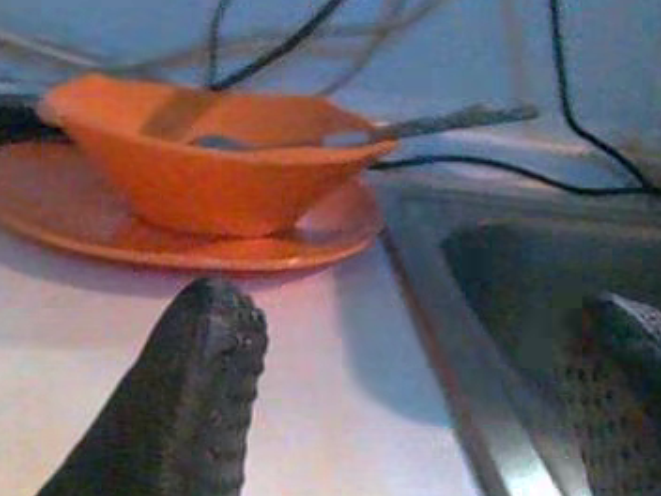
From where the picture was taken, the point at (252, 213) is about 38.4cm away.
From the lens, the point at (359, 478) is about 22.7cm away.
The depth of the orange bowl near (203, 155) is 34.1cm.
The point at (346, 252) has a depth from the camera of 38.7cm.
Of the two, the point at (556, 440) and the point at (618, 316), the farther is the point at (556, 440).
